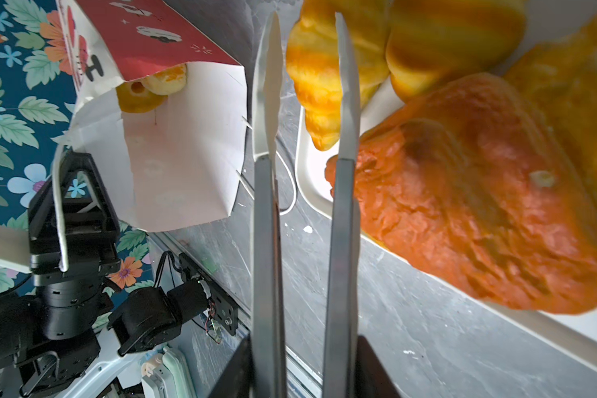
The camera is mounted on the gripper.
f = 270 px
**Question:** Along the direction of approach, how far does the croissant @ (457, 13) lie ahead of the tips in inches? Reply in plain English.
**Answer:** For the fingertips to be even with the croissant @ (457, 13), the arm must advance 3.5in.

**Question:** Find the offset of the yellow pastry @ (594, 78) from the fingertip point, expressed in the gripper frame. Use inches. Reply in plain English.
**Answer:** Your fingertips get to the yellow pastry @ (594, 78) if you move the hand 4.7in to the right, 3.1in up and 2.2in forward.

**Question:** How far to the side of the end effector does the white tray @ (567, 8) lie in inches? Reply in plain English.
**Answer:** The horizontal offset in the image from the tool tip to the white tray @ (567, 8) is 5.3in to the right.

**Question:** Give the lateral move that would center the gripper on the croissant @ (457, 13). Use inches. Reply in plain English.
**Answer:** Relative to the jaws, the side-to-side position of the croissant @ (457, 13) is 3.0in to the right.

**Question:** if the hand moves 5.9in straight ahead, does it still fall short of the white tray @ (567, 8)
**Answer:** No

